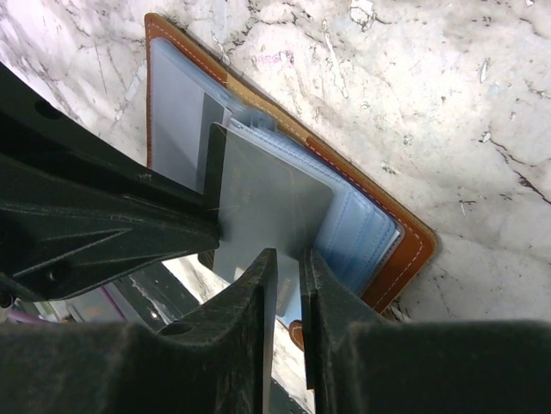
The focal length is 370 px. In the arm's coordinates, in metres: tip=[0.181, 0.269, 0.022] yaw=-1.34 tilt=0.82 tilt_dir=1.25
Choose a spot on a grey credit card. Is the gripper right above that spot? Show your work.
Grey credit card: pixel (268, 202)
Going straight down, the gripper lands at: (295, 252)
Error right in the image ~ -0.013 m
Error up in the image ~ 0.019 m
Image right, in the arm's axes = (cos(yaw), sin(yaw)) = (cos(-1.34), sin(-1.34)) = (0.229, -0.973)
Image up, in the arm's axes = (-sin(yaw), cos(yaw)) = (0.973, 0.229)
Move = error right * image right + error up * image up = -0.013 * (0.229, -0.973) + 0.019 * (0.973, 0.229) = (0.016, 0.017) m
Goal = tip + move = (0.181, 0.269) + (0.016, 0.017) = (0.197, 0.286) m
Distance to move = sqrt(0.016**2 + 0.017**2) = 0.023 m
Lined up (within 0.02 m)? 0.023 >= 0.02, so no
